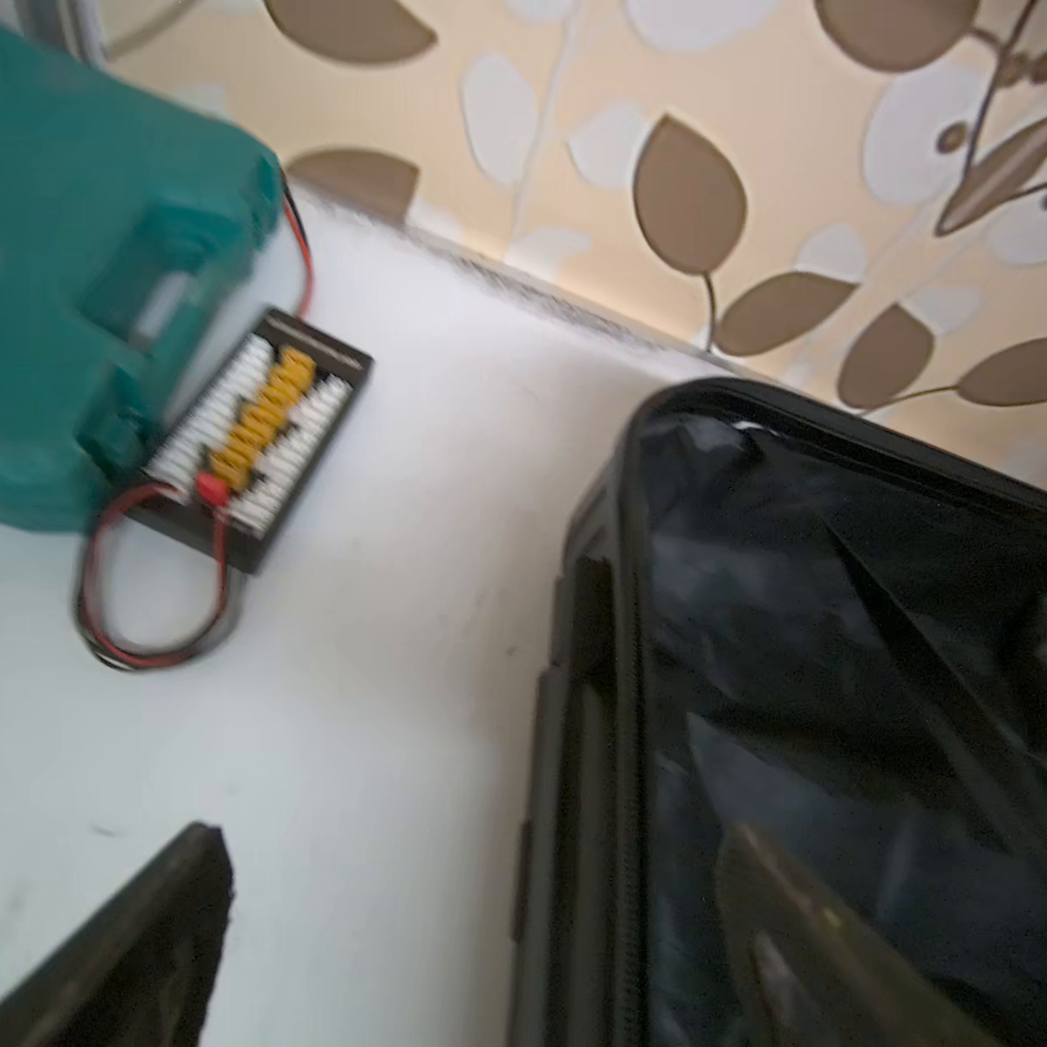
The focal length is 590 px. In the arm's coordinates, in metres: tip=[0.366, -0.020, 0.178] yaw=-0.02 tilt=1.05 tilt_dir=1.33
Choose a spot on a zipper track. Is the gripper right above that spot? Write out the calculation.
Zipper track: at (639, 653)
Going straight down, the gripper lands at: (324, 879)
Offset right in the image ≈ 0.081 m
Offset up in the image ≈ 0.060 m
Image right, in the arm's axes = (cos(yaw), sin(yaw)) = (cos(-0.02), sin(-0.02)) = (1.000, -0.020)
Image up, in the arm's axes = (-sin(yaw), cos(yaw)) = (0.020, 1.000)
Move = offset right × image right + offset up × image up = 0.081 × (1.000, -0.020) + 0.060 × (0.020, 1.000) = (0.082, 0.058) m
Goal = tip + move = (0.366, -0.020) + (0.082, 0.058) = (0.448, 0.038) m
Distance to move = √(0.082² + 0.058²) = 0.100 m
Lined up (within 0.02 m)? 0.100 ≥ 0.02, so no
